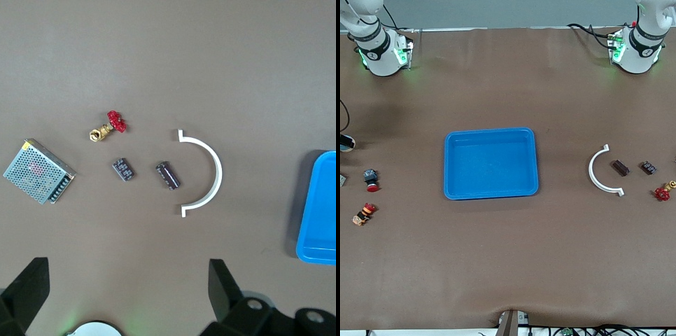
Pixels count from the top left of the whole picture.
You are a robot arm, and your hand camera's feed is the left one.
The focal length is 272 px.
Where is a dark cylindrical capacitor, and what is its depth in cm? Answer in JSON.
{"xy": [167, 175], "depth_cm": 59.5}
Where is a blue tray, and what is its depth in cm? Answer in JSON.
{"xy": [311, 210], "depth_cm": 62.6}
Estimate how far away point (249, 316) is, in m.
0.10
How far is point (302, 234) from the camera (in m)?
0.61
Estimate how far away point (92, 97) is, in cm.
59.2
